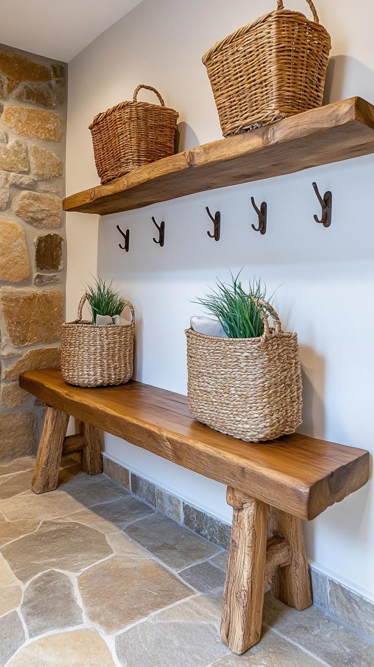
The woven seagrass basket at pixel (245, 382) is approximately 0.38 metres in width.
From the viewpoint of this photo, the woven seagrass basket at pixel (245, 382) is 1.86 metres away.
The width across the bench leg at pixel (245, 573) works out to 0.10 metres.
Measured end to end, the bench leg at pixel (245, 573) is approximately 0.45 metres.
